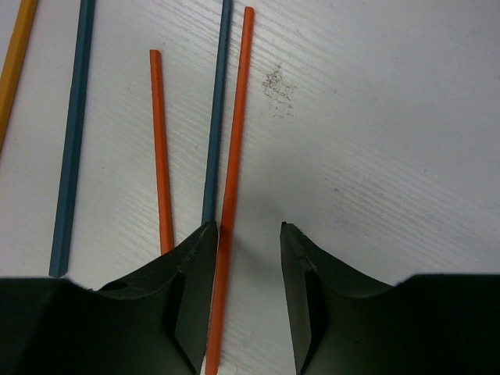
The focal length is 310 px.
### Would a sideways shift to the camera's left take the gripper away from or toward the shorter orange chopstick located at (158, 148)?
toward

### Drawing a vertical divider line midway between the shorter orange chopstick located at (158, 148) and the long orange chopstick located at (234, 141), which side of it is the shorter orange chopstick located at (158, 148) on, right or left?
left

